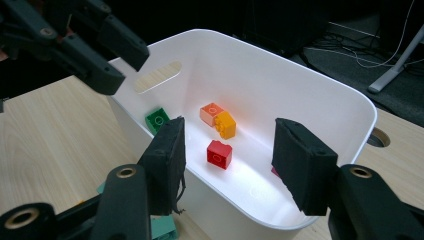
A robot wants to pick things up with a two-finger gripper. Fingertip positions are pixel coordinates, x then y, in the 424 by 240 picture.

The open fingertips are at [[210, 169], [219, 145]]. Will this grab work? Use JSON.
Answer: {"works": true}

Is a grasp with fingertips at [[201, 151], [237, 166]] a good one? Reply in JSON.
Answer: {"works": false, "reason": "blocked"}

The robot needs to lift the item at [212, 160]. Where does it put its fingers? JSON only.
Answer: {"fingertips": [[196, 170], [223, 139]]}

